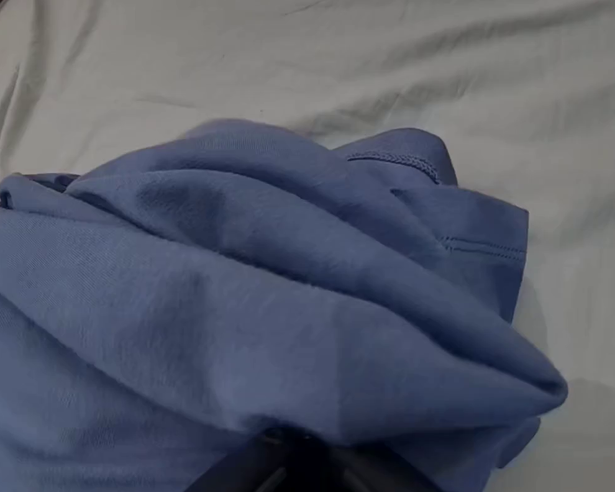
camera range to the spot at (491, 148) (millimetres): 144
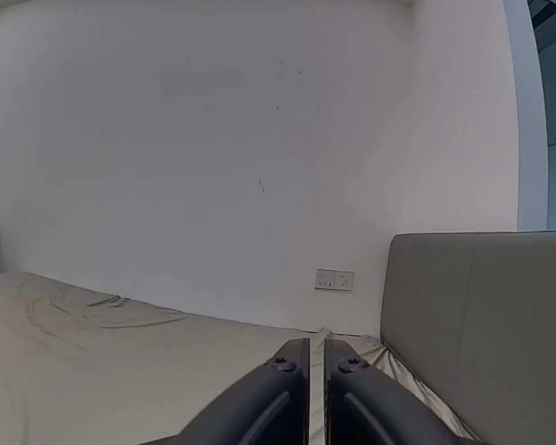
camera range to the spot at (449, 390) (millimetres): 696
